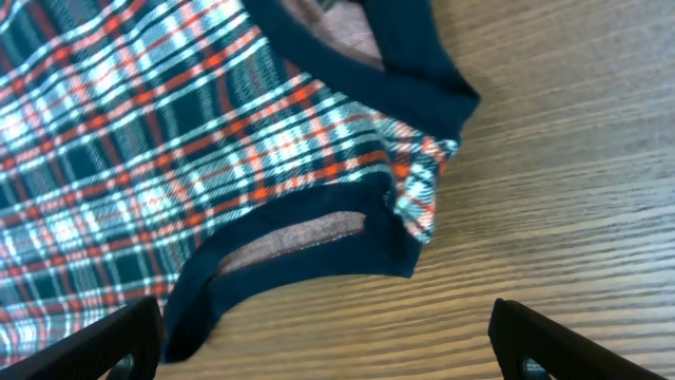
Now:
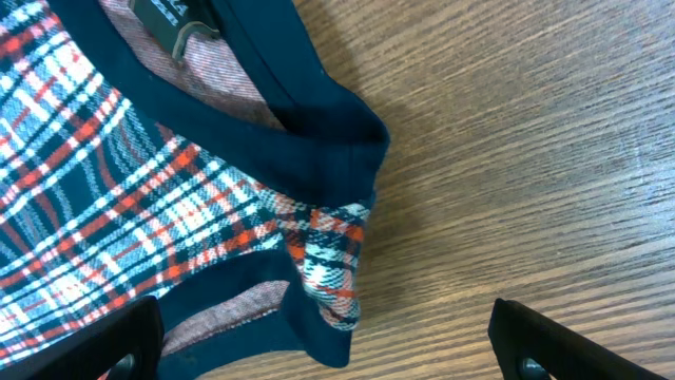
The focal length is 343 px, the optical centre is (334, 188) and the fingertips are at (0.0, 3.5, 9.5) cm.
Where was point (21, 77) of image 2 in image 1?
[178, 6]
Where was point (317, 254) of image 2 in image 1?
[420, 173]
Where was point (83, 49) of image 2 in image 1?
out of view
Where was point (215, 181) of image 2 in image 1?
[323, 116]
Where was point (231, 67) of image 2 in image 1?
[360, 25]
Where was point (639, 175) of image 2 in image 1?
[656, 155]
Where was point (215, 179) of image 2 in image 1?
[323, 115]
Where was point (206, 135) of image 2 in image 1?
[335, 73]
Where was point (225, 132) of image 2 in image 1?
[355, 72]
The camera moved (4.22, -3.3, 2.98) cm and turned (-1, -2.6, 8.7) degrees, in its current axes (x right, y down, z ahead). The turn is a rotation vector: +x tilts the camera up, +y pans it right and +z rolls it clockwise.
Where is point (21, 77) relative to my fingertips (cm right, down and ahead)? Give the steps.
Match in image 1: (178, 6)
Lens distortion: small
Corrected for the turn = (178, 6) rotated by (1, 2.6, -8.7) degrees = (169, 27)
Shift in x = 169 - 21 = 148 px
Pixels from centre = 169 - 334 = -165 px
Depth = (focal length * move right - pixels from centre * move ahead) / shift = (343 * 4.22 - (-165) * 2.98) / 148 = (1447.46 - (-491.7)) / 148 = 1939.16 / 148 = 13.1 cm
Right of the camera ≈ -12.1 cm
Down from the camera ≈ -4.3 cm
From the fingertips = (right, down, depth) - fingertips = (-12.1, -4.3, 13.1) - (0.0, 3.5, 9.5) = (-12.1, -7.8, 3.6) cm
Between the fingers? no
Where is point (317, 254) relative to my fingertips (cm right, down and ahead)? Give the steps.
Match in image 1: (420, 173)
Lens distortion: small
Corrected for the turn = (420, 173) rotated by (1, 2.6, -8.7) degrees = (433, 153)
Shift in x = 433 - 317 = 116 px
Pixels from centre = 433 - 334 = 99 px
Depth = (focal length * move right - pixels from centre * move ahead) / shift = (343 * 4.22 - 99 * 2.98) / 116 = (1447.46 - 295.02) / 116 = 1152.44 / 116 = 9.9 cm
Right of the camera = (x - centre x) * depth / focal length = (317 - 334) * 9.9 / 343 = -0.5 cm
Down from the camera = (y - centre y) * depth / focal length = (254 - 188) * 9.9 / 343 = 1.9 cm
From the fingertips = (right, down, depth) - fingertips = (-0.5, 1.9, 9.9) - (0.0, 3.5, 9.5) = (-0.5, -1.6, 0.4) cm
Between the fingers? maybe
